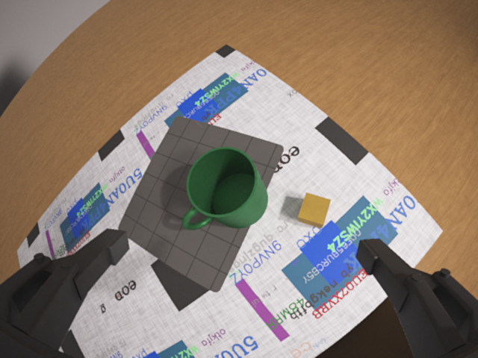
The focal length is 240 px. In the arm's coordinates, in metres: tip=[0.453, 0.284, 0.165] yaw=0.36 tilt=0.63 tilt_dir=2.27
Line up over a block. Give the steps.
Block: pixel (314, 210)
Spot straight below the gripper: (283, 258)
Gap right in the image ≈ 0.043 m
Gap up in the image ≈ 0.062 m
Image right, in the arm's axes = (cos(yaw), sin(yaw)) = (cos(0.36), sin(0.36)) = (0.936, 0.352)
Image up, in the arm's axes = (-sin(yaw), cos(yaw)) = (-0.352, 0.936)
Move = gap right · image right + gap up · image up = 0.043 · (0.936, 0.352) + 0.062 · (-0.352, 0.936) = (0.018, 0.073) m
New position = tip + move = (0.453, 0.284) + (0.018, 0.073) = (0.471, 0.357) m
Length of the move = √(0.018² + 0.073²) = 0.075 m
Already lined up (within 0.02 m)? 0.075 ≥ 0.02, so no
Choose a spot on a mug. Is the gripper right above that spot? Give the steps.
Mug: pixel (225, 189)
Spot straight below the gripper: (283, 258)
Gap right in the image ≈ -0.091 m
Gap up in the image ≈ 0.105 m
Image right, in the arm's axes = (cos(yaw), sin(yaw)) = (cos(0.36), sin(0.36)) = (0.936, 0.352)
Image up, in the arm's axes = (-sin(yaw), cos(yaw)) = (-0.352, 0.936)
Move = gap right · image right + gap up · image up = -0.091 · (0.936, 0.352) + 0.105 · (-0.352, 0.936) = (-0.122, 0.066) m
New position = tip + move = (0.453, 0.284) + (-0.122, 0.066) = (0.331, 0.350) m
Length of the move = √((-0.122)² + 0.066²) = 0.139 m
Lined up (within 0.02 m)? 0.139 ≥ 0.02, so no
